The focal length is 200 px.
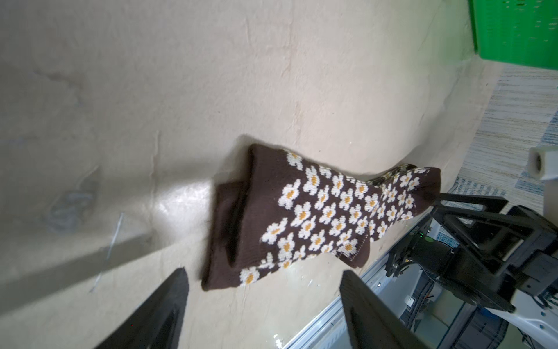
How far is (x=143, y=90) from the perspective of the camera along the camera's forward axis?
3.03 inches

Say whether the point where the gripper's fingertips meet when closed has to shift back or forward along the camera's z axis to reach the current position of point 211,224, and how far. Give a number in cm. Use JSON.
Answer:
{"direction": "forward", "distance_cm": 2.0}

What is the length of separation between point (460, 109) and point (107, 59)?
440 mm

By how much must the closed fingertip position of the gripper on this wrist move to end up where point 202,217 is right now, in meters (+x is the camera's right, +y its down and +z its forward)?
(-0.039, -0.026, 0.015)

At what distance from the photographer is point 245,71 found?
0.10 metres

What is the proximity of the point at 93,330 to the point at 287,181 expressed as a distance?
124mm

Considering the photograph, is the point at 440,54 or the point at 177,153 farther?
the point at 440,54

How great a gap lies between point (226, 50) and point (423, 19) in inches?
7.43

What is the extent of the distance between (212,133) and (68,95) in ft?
0.17

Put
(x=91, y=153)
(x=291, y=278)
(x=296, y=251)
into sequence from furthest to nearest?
(x=291, y=278), (x=296, y=251), (x=91, y=153)

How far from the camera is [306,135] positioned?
136 millimetres

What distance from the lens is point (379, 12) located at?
137 millimetres

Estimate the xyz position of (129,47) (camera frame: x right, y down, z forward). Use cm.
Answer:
(-5.1, -4.2, 7.1)

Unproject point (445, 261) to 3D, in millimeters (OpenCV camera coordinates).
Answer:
(337, 164, 375)

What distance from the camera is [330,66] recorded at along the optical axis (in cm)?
12.7

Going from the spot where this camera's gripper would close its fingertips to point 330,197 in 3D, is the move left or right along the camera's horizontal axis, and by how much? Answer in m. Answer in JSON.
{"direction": "right", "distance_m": 0.050}

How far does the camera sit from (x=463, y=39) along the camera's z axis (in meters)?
0.23

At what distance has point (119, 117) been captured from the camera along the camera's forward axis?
0.08 meters

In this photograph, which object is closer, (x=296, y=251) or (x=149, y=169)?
(x=149, y=169)

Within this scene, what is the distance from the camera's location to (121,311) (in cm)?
10.1

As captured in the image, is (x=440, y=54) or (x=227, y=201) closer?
(x=227, y=201)

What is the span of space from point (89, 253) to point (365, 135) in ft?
0.66

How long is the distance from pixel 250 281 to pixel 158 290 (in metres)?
0.08

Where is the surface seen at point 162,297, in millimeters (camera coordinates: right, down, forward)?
(-39, 43, 70)

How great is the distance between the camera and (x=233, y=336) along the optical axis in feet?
0.54

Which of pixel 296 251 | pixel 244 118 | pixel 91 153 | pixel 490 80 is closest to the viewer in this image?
pixel 91 153

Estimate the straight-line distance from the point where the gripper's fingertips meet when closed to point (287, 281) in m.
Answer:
0.10
